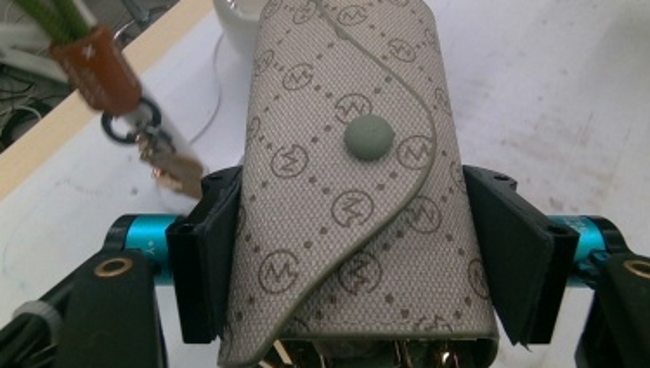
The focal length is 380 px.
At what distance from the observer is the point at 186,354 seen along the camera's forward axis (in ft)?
0.690

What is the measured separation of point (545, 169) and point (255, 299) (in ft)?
0.762

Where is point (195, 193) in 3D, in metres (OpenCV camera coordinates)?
(-0.079, 0.006, 0.228)

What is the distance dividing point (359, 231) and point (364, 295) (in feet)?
0.036

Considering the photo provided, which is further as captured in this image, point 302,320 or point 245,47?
point 245,47

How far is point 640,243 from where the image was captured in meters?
0.208

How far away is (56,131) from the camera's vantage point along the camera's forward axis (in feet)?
1.090

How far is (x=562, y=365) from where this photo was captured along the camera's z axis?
0.184m

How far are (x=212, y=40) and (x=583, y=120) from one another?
300mm

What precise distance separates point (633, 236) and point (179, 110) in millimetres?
316

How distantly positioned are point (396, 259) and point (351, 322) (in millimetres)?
13

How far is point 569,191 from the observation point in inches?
9.02

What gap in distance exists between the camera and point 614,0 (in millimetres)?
307

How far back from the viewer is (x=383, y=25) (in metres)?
0.093

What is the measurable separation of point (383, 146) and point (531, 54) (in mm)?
279

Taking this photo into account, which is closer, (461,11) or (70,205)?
(70,205)

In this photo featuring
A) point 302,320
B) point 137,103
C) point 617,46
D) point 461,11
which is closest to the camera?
point 302,320

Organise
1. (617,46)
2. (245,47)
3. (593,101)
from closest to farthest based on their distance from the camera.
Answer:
(245,47) < (593,101) < (617,46)

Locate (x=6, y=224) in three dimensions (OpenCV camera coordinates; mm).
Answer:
(-238, 30, 274)

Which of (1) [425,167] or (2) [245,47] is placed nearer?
(1) [425,167]

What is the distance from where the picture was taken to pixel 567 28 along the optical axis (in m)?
0.298

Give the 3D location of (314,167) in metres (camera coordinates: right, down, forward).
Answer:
(-0.002, -0.003, 0.072)

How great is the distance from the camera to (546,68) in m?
0.280
